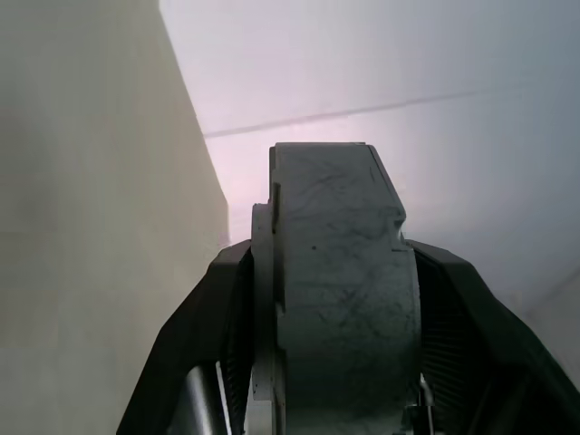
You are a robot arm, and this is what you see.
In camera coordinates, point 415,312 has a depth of 7 cm.
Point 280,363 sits 7 cm from the camera.
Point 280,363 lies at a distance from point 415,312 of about 3 cm.
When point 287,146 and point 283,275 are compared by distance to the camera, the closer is point 283,275.
